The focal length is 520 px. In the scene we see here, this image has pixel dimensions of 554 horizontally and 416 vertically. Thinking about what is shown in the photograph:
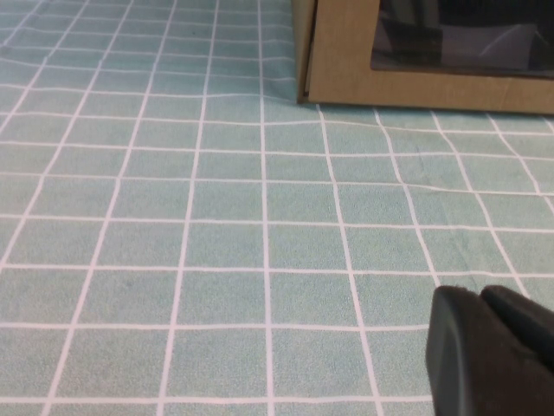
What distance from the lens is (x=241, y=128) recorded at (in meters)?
0.400

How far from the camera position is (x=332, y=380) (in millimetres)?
239

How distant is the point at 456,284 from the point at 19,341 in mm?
222

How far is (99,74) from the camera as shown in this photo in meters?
0.456

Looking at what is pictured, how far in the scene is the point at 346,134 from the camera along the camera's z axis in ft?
1.311

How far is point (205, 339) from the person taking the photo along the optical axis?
0.251 m

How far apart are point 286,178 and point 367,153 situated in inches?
2.74

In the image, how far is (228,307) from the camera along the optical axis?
267 mm

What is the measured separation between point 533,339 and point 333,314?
0.178 m

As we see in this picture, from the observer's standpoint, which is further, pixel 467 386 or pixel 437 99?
pixel 437 99

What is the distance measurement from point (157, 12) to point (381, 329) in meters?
0.453

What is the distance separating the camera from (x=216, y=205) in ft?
1.080

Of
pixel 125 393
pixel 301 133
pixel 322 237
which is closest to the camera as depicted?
pixel 125 393

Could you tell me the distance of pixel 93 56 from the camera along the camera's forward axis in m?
0.481

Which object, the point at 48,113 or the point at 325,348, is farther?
the point at 48,113

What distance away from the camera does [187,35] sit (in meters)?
0.531

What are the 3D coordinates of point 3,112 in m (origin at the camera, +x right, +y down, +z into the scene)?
(-0.208, -0.077, 0.402)

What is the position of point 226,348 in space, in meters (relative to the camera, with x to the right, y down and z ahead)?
(-0.025, 0.064, 0.248)

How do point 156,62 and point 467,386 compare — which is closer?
point 467,386

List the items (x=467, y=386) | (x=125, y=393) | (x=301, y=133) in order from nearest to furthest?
(x=467, y=386) < (x=125, y=393) < (x=301, y=133)

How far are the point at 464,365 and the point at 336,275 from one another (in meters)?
0.203

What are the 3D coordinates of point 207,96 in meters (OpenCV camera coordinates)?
(-0.059, -0.097, 0.435)

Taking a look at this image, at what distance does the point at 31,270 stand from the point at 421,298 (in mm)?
206
